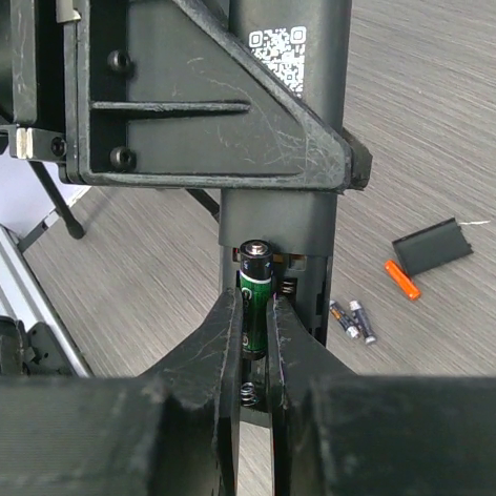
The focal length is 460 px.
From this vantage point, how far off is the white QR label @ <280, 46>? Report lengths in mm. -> 136 mm.
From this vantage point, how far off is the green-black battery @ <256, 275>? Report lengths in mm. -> 138 mm.
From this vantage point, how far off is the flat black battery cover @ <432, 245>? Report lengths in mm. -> 418 mm.
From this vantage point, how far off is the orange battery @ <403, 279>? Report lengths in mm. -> 409 mm.
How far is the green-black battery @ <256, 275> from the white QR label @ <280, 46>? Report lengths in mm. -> 69 mm.
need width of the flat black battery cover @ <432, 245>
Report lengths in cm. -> 3.7 cm.
